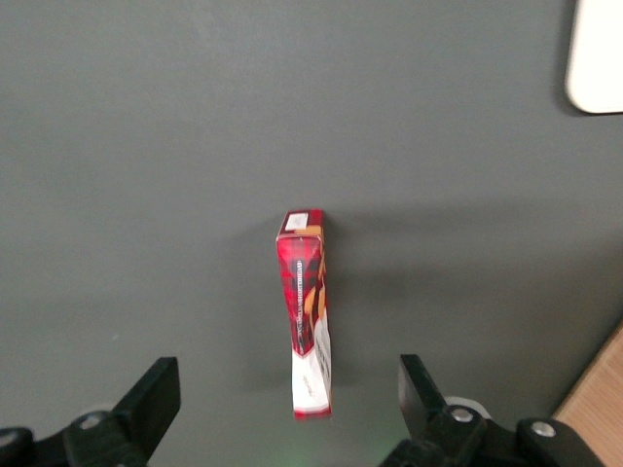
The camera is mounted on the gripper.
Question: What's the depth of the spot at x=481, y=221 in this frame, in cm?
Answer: 44.1

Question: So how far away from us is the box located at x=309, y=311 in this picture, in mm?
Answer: 341

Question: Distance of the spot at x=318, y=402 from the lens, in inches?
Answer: 15.0

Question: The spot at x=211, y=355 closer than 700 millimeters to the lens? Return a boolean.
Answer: True

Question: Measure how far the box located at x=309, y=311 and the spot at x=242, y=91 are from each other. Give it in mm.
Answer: 237

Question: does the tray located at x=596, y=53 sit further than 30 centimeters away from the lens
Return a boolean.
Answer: True

